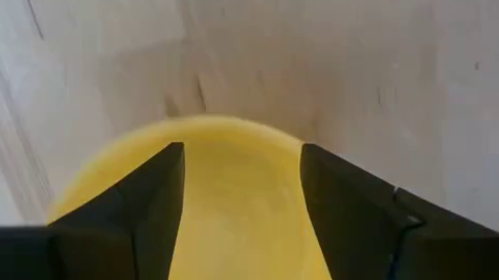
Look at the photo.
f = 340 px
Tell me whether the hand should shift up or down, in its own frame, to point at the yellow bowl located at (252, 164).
Down.
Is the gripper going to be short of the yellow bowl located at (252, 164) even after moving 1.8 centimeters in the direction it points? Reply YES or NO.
YES.
